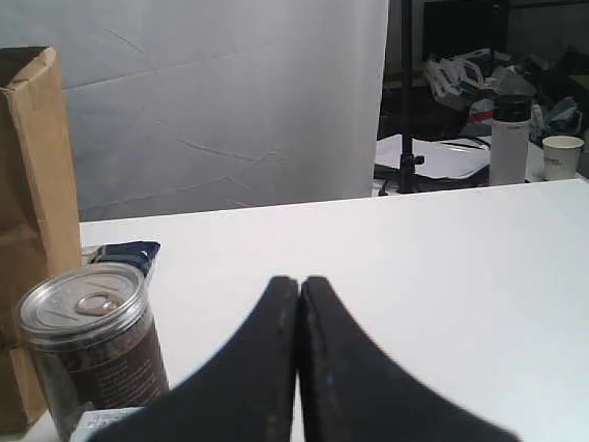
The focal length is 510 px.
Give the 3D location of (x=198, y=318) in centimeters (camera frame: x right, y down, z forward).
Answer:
(-9.2, 9.3, 49.2)

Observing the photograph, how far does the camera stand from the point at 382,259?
0.56 m

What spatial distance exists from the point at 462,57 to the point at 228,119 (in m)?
2.66

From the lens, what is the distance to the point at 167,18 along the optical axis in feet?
3.07

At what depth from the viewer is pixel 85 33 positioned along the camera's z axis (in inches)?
36.94

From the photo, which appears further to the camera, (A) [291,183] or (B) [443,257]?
(A) [291,183]

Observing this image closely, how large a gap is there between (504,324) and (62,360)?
0.35 metres

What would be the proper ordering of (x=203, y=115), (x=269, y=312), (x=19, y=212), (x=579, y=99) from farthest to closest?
(x=579, y=99), (x=203, y=115), (x=19, y=212), (x=269, y=312)

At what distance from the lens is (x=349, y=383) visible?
7.3cm

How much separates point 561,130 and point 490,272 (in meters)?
2.74

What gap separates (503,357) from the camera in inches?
16.23

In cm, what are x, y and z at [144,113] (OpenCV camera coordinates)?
(-29.6, -21.3, 100.0)

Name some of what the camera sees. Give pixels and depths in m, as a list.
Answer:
- dark can (91, 348): 0.276 m
- brown paper bag (11, 229): 0.358 m

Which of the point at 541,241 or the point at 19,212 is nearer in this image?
the point at 19,212

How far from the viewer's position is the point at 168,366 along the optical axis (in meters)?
0.43

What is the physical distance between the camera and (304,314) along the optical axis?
99 mm

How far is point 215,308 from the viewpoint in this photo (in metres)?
0.50

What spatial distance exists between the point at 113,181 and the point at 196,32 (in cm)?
34.7
